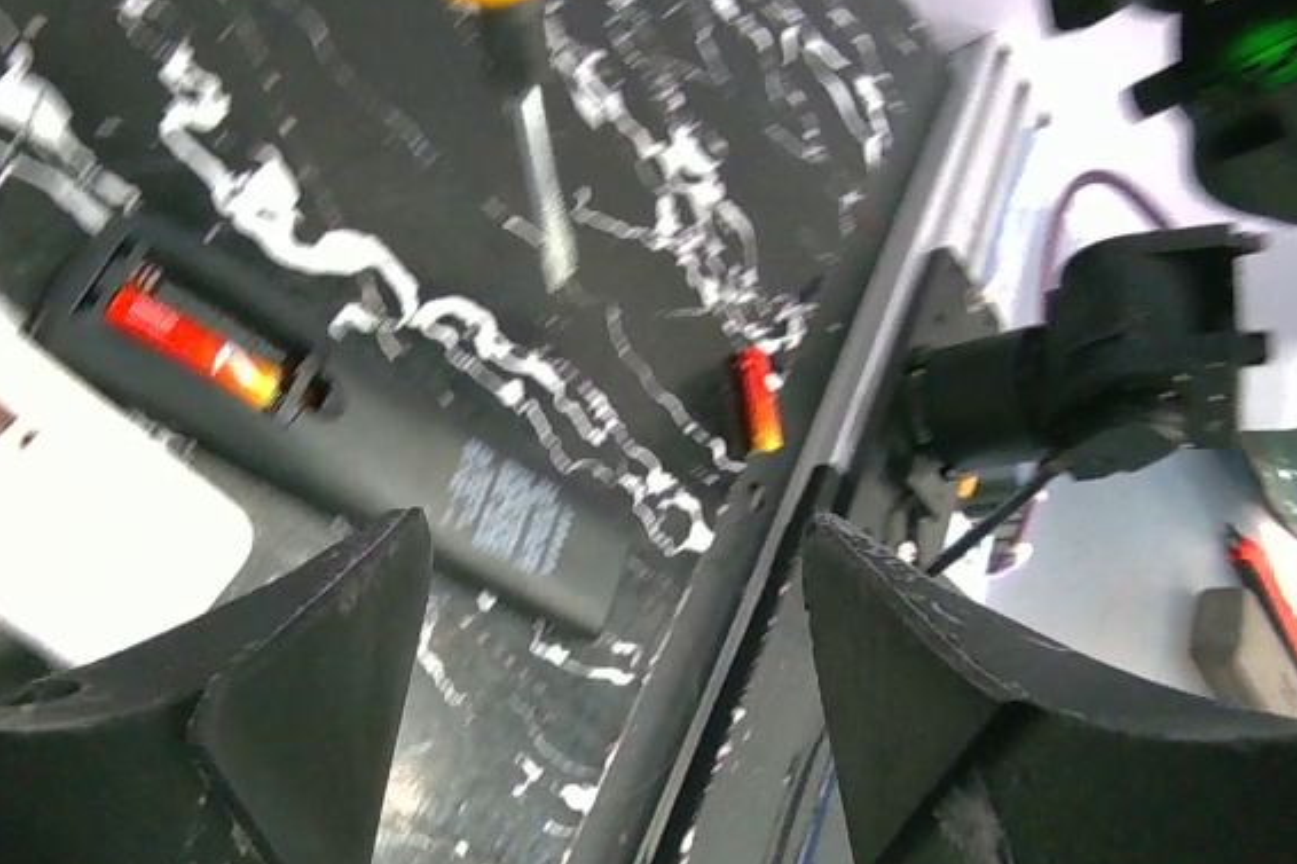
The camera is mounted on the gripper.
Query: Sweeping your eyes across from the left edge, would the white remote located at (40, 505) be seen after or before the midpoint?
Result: Before
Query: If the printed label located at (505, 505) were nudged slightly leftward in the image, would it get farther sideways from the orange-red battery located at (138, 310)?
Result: No
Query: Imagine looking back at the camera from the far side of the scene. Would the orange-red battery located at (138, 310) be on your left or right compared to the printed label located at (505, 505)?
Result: Right
